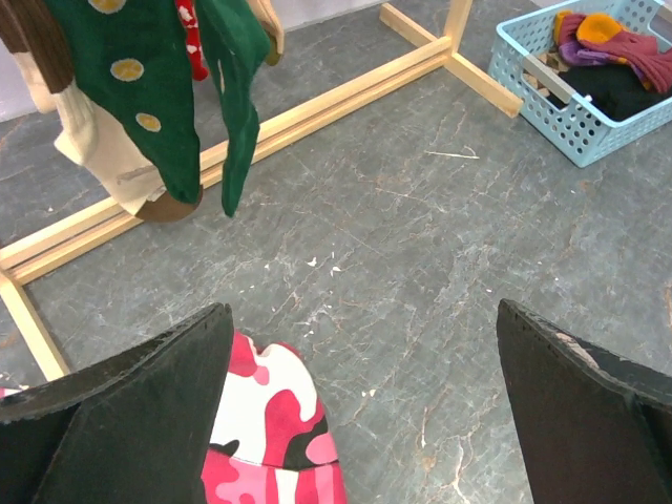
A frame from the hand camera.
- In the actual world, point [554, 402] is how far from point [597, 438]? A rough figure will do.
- approx. 0.02 m
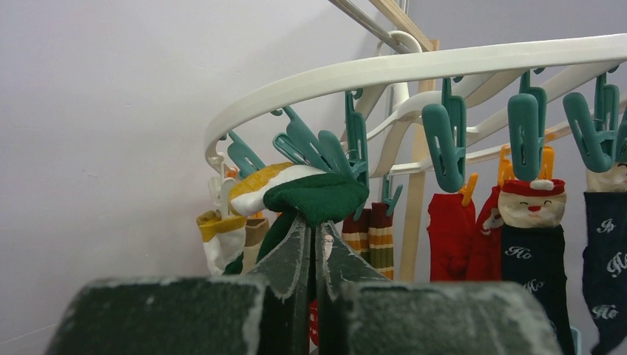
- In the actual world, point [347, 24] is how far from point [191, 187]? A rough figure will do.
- approx. 0.47 m
